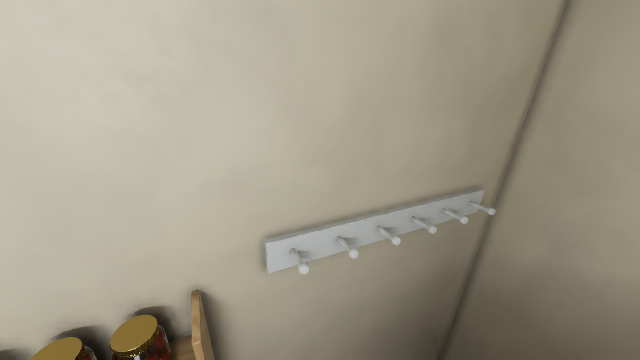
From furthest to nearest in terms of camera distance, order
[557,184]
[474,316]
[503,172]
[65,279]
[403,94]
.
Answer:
[474,316], [503,172], [557,184], [403,94], [65,279]

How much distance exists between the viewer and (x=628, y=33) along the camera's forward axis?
0.618m

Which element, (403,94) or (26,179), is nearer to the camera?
(26,179)

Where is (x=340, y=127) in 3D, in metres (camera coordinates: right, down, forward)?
(0.045, -0.115, 0.561)

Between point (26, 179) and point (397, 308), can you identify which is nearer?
point (26, 179)

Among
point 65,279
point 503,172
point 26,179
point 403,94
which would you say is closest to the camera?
point 26,179

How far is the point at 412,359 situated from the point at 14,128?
1.528 meters

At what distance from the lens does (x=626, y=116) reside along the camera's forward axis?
0.640 meters

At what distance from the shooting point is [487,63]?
0.673 m

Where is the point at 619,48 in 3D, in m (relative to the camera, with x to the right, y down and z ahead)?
(0.740, -0.325, 0.634)

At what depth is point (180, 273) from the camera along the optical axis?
0.535 m

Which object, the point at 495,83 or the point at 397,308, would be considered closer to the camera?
the point at 495,83

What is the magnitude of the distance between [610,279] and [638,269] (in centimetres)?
7.0

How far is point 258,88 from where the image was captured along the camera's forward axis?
45.9 cm

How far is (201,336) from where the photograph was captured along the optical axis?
0.472 metres

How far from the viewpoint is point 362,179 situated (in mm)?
646

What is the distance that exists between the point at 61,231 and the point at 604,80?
1233mm

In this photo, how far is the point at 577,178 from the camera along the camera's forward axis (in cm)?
74.3

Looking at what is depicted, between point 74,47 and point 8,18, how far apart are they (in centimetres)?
6.1

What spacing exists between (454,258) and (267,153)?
2.887ft

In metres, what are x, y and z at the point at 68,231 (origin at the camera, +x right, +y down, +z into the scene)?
(-0.413, 0.085, 0.421)

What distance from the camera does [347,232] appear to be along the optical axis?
2.194 ft

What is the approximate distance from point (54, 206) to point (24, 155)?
0.278 ft
